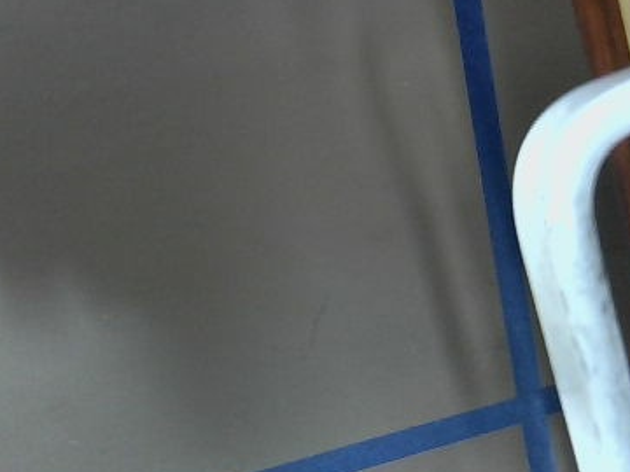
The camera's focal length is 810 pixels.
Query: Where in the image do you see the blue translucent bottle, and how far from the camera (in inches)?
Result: No blue translucent bottle in view, so I can't say.
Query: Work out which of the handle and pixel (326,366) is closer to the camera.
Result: The handle.
